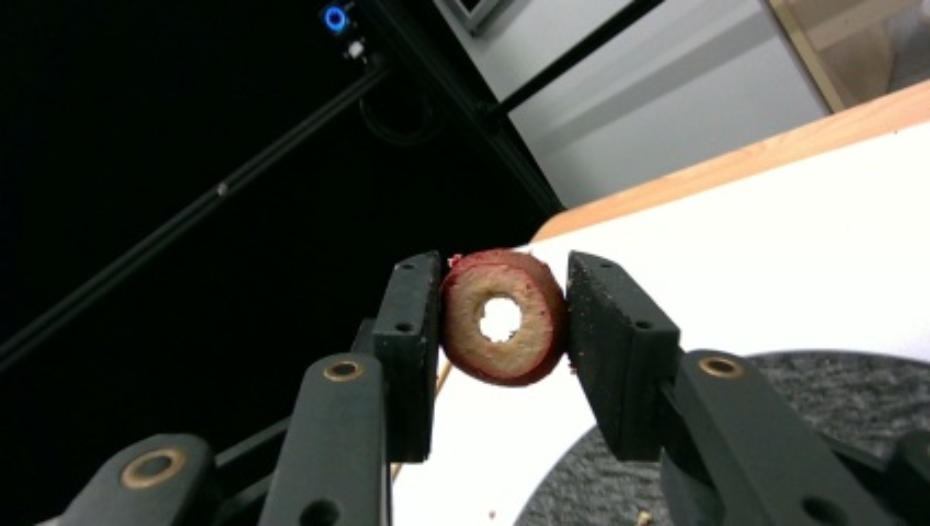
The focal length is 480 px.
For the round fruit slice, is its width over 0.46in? yes
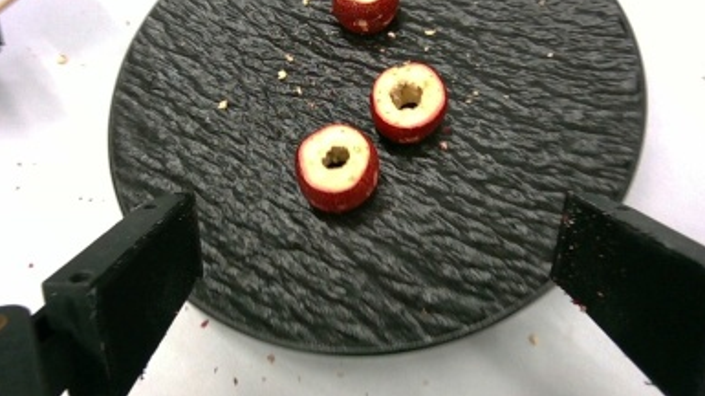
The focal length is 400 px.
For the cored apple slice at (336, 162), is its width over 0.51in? yes
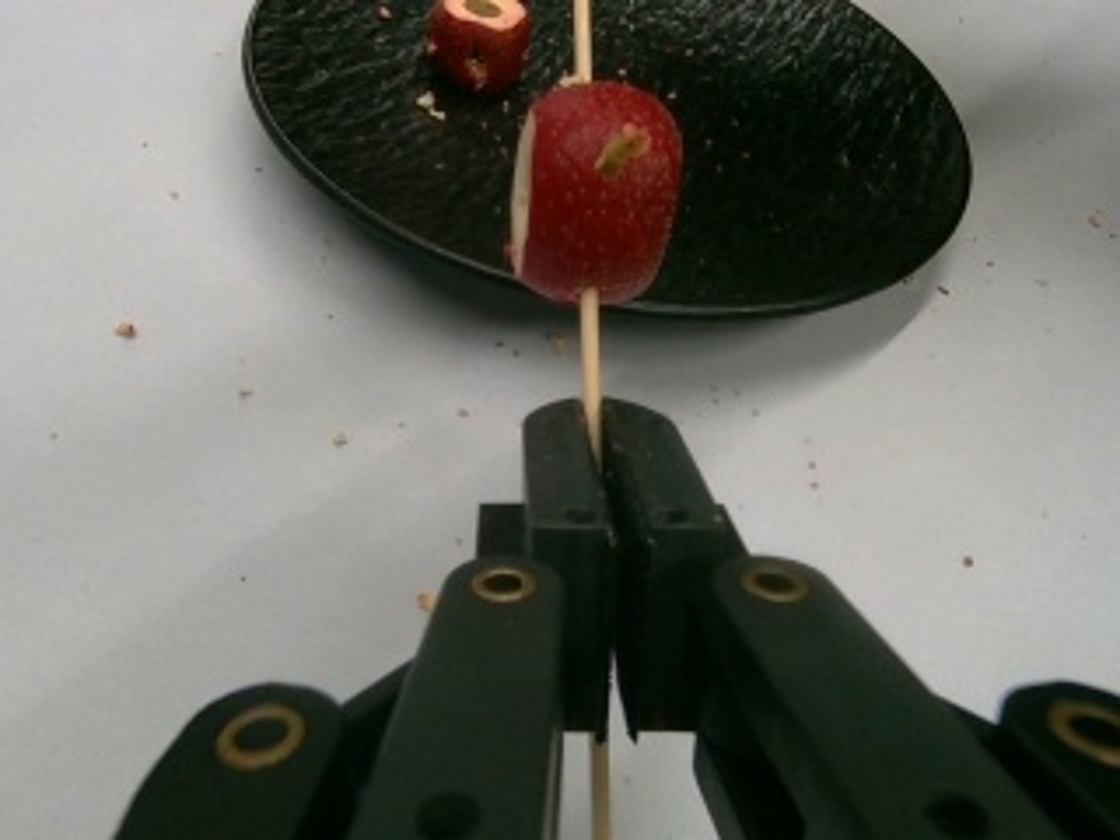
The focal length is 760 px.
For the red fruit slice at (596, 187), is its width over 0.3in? yes
